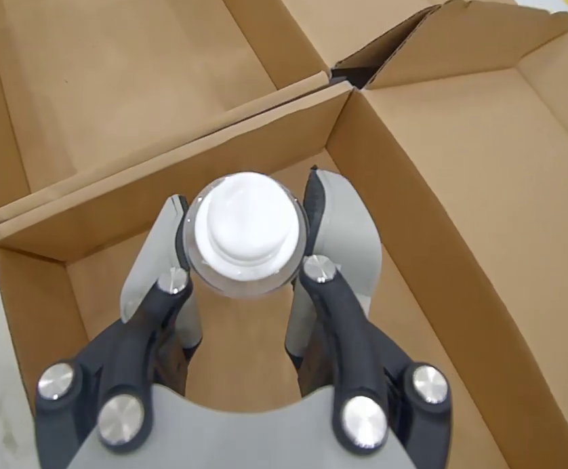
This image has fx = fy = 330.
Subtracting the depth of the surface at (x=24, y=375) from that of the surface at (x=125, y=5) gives 0.12 metres.
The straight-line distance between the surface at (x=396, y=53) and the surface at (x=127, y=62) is 0.21 metres.
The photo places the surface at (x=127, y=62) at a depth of 0.25 metres.
